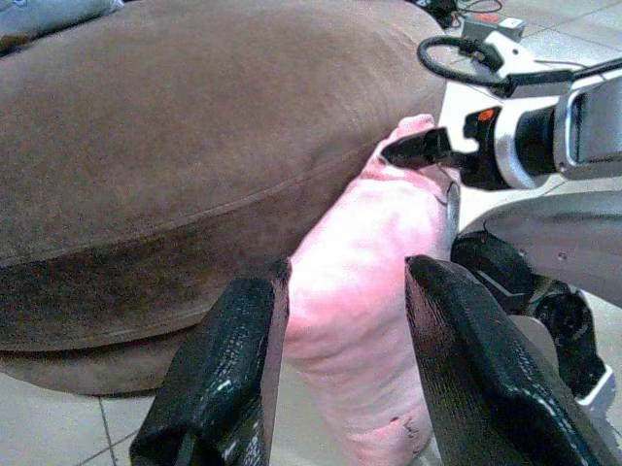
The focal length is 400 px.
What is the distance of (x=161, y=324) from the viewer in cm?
40.3

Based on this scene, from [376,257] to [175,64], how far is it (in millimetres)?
265

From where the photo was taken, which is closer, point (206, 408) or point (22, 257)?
point (206, 408)

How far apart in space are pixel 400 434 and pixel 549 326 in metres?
0.181

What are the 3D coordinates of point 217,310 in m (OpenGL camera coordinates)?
(-0.017, -0.013, -0.071)

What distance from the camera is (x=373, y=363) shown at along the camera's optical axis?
0.320 metres

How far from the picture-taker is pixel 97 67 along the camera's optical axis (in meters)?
0.369

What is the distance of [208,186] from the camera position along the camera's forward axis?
31.8 centimetres

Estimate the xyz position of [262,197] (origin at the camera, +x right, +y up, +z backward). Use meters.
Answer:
(-0.044, 0.035, -0.339)

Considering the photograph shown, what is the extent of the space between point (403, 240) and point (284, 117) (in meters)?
0.150

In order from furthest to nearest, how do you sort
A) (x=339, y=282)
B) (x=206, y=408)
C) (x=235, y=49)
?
(x=235, y=49) → (x=339, y=282) → (x=206, y=408)

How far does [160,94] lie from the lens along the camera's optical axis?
343mm

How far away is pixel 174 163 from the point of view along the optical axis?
314mm

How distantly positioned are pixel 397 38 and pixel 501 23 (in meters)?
0.980

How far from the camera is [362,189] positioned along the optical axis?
0.314 m

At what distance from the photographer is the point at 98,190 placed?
0.301 m

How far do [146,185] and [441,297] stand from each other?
0.283 metres

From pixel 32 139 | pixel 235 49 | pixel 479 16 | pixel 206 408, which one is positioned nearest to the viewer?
pixel 206 408

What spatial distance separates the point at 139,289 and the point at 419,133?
0.920 ft

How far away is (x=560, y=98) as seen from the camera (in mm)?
253

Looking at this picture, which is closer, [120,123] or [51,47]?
[120,123]

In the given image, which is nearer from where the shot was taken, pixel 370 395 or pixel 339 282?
pixel 339 282

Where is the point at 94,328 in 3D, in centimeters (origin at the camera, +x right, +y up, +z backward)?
(-21.4, -8.8, -38.4)
